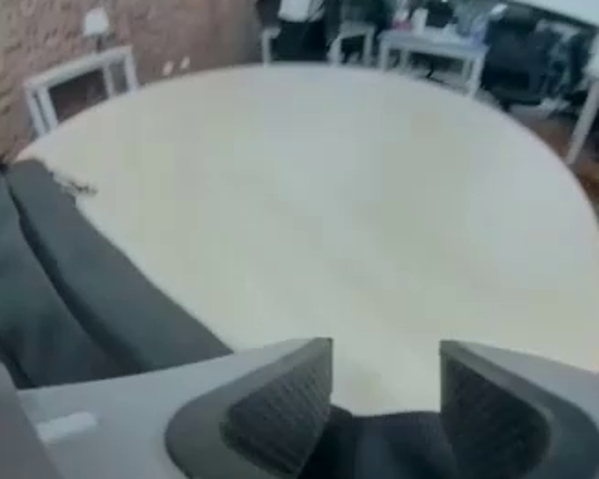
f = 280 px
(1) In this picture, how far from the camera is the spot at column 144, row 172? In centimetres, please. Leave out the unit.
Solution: 36.9
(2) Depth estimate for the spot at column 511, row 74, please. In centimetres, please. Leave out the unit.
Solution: 165.3
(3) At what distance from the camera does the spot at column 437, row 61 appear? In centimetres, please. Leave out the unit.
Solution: 298.5
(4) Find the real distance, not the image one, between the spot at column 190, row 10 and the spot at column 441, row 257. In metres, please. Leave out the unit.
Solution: 3.914
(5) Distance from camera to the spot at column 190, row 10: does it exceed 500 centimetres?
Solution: No.
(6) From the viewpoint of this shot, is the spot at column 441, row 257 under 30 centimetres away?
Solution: Yes.
